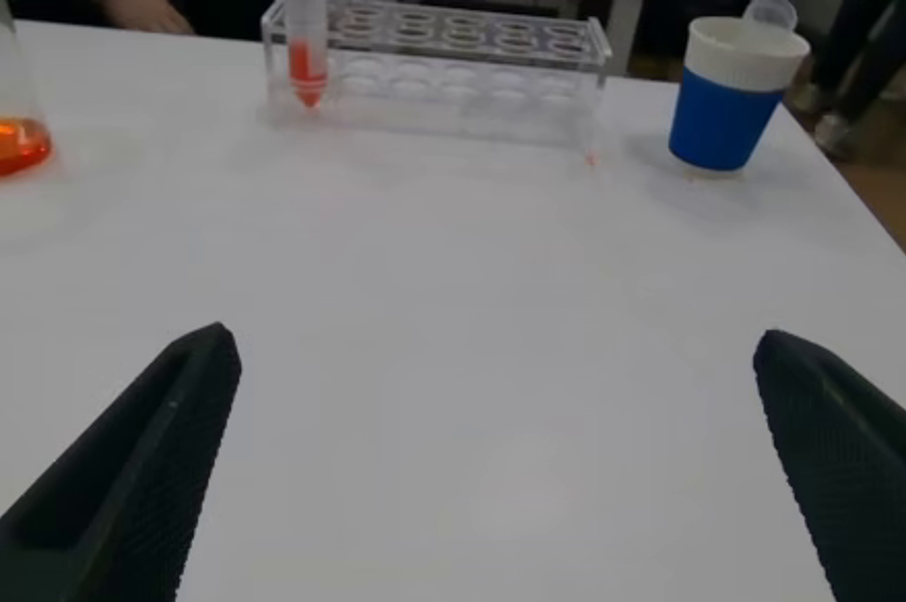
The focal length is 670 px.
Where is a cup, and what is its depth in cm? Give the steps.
Position in the image: (743, 52)
Edge pixels: (681, 86), (776, 103)
Apparent size = √((776 - 681)² + (103 - 86)²) = 97 px
Physical size ≈ 6.3 cm
Depth = focal length · physical size / apparent size = 670 · 6.3 / 97 = 43.5 cm
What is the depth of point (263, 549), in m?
0.247
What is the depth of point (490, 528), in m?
0.262
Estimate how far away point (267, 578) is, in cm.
23.9
